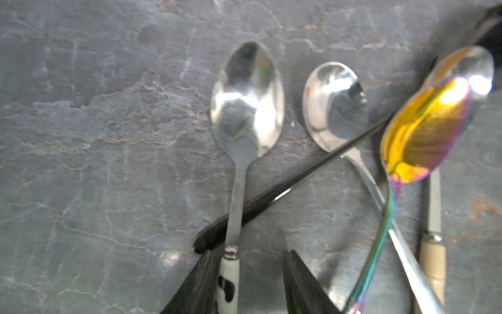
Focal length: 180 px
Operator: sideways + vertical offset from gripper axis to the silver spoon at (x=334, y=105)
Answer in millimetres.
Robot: Right 46 mm and up 69 mm.
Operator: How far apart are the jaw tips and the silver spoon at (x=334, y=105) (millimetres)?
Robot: Roughly 90 mm.
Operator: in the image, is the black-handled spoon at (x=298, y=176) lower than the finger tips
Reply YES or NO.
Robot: NO.
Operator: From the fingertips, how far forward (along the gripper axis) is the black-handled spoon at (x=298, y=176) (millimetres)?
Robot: Roughly 23 mm.
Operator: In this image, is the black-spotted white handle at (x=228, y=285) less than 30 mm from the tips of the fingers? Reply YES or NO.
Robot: YES.
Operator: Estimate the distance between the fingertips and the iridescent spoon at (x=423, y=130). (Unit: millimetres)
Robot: Roughly 110 mm.
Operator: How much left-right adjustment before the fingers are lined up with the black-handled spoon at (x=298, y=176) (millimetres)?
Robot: Right 28 mm.
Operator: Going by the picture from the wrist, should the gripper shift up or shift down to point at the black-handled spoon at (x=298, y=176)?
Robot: Up.
